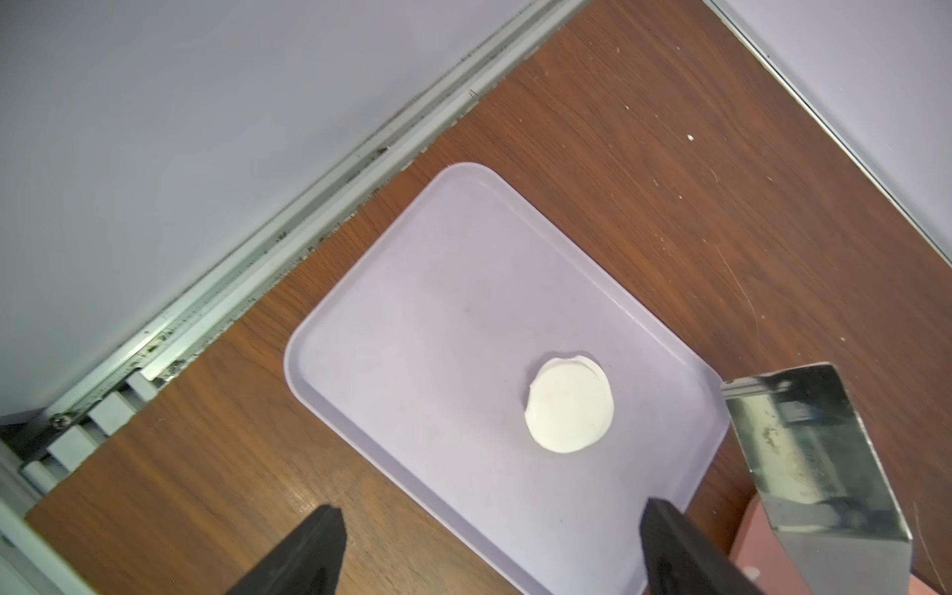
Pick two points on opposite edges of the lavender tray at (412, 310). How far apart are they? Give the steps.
Actual size ~ 24.0 cm
Opposite edges: (425, 509), (624, 288)
Apparent size = sqrt((624 - 425)**2 + (509 - 288)**2) = 297 px
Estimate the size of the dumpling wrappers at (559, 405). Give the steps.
Actual size ~ 7.6 cm
Opposite edges: (525, 409), (613, 399)
Apparent size = sqrt((613 - 525)**2 + (409 - 399)**2) = 89 px
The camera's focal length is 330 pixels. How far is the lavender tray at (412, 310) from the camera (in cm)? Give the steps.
Distance = focal length * actual size / apparent size = 330 * 24.0 / 297 = 26.7 cm
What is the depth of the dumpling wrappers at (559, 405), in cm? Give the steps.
Distance = focal length * actual size / apparent size = 330 * 7.6 / 89 = 28.2 cm
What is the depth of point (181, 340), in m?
0.257
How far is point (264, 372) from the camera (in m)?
0.245
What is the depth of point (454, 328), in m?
0.273
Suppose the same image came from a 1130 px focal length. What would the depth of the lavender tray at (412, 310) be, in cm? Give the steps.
Distance = focal length * actual size / apparent size = 1130 * 24.0 / 297 = 91.3 cm
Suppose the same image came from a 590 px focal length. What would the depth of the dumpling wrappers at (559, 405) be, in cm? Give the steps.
Distance = focal length * actual size / apparent size = 590 * 7.6 / 89 = 50.4 cm
